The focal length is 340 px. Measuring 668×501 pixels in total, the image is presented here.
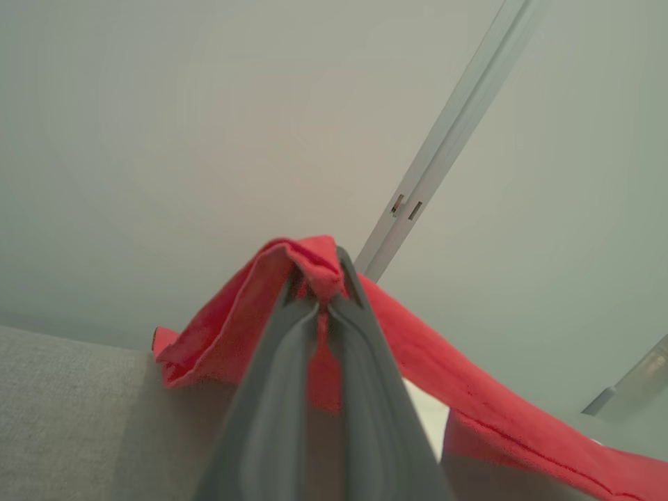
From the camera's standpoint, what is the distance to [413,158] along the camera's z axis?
519 millimetres

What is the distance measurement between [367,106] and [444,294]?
0.403 meters

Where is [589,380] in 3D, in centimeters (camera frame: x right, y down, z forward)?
(73.0, 37.4, 99.9)

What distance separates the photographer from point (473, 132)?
525 mm

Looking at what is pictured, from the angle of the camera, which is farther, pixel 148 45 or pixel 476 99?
pixel 476 99

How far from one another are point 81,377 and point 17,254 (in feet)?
1.210

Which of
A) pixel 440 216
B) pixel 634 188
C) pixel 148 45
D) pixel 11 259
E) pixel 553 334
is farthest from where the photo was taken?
pixel 553 334

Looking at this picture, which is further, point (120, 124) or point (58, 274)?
point (58, 274)

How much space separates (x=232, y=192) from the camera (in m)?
0.469

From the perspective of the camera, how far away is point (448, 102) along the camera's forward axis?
486mm

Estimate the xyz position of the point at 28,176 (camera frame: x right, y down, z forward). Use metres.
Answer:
(-0.384, -0.093, 0.387)

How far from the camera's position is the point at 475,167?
561 millimetres

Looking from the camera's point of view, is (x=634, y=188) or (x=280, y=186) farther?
(x=634, y=188)

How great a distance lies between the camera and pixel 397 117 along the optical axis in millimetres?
479

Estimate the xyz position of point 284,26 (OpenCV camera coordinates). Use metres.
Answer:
(-0.058, -0.265, 0.383)

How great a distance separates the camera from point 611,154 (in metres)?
0.617

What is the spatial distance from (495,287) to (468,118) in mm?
363

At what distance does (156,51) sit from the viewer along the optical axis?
36.1 cm

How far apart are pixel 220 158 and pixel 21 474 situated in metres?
0.378

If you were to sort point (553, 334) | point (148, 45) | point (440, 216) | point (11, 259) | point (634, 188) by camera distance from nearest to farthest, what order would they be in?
point (148, 45) < point (11, 259) < point (440, 216) < point (634, 188) < point (553, 334)

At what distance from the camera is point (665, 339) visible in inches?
38.54

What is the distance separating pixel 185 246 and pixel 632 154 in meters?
0.801

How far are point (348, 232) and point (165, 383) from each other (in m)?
0.380
